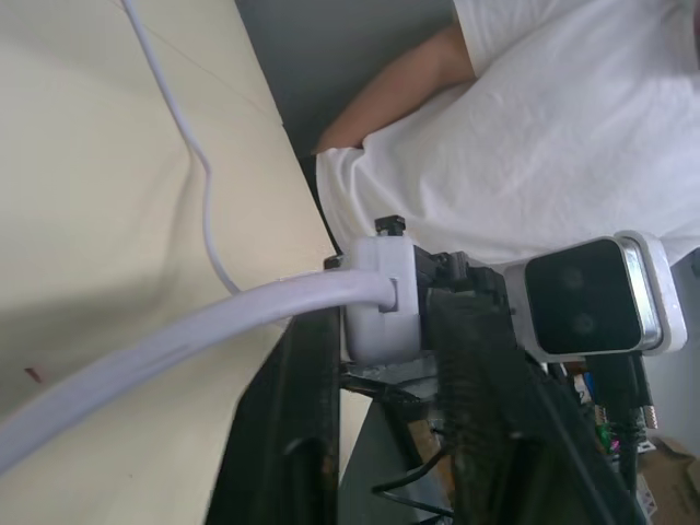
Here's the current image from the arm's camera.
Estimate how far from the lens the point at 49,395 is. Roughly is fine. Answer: 6 cm
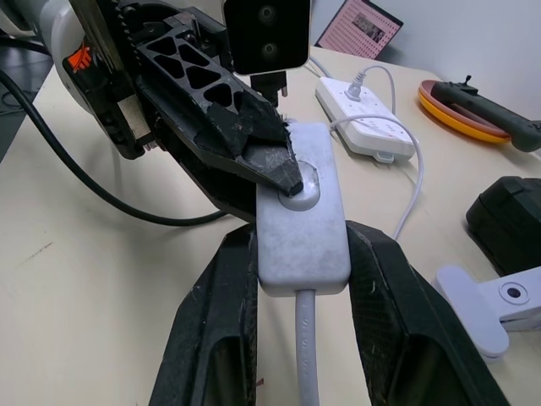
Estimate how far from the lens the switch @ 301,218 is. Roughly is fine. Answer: 9 cm
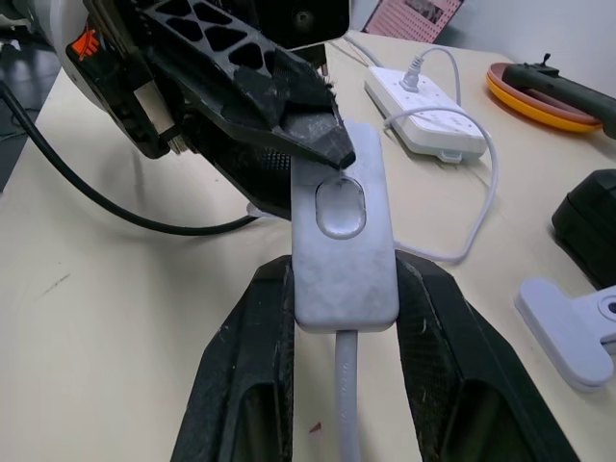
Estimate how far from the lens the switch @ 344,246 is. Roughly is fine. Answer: 9 cm
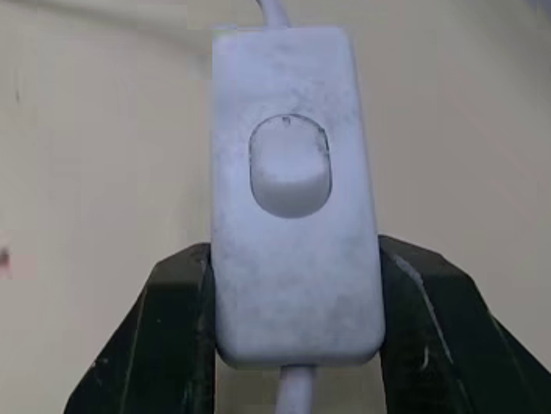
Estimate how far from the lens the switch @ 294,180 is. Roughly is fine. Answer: 9 cm
